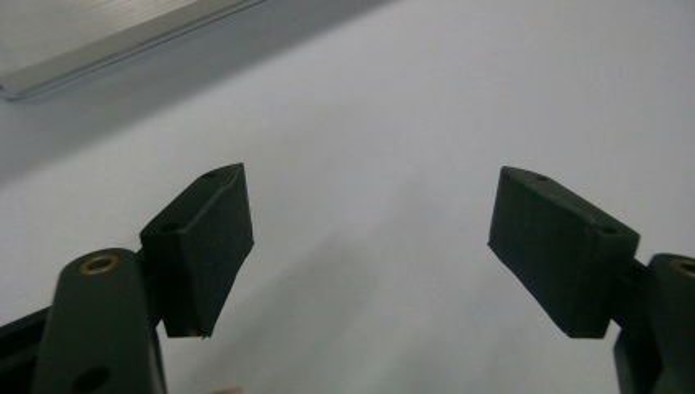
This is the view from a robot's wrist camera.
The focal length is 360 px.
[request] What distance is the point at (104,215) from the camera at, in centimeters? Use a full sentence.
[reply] From where the picture was taken, the point at (104,215) is about 14.1 cm away.
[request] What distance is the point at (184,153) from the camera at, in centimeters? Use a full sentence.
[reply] From where the picture was taken, the point at (184,153) is about 15.8 cm away.
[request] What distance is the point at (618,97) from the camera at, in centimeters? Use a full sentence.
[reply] From where the picture was taken, the point at (618,97) is about 19.8 cm away.
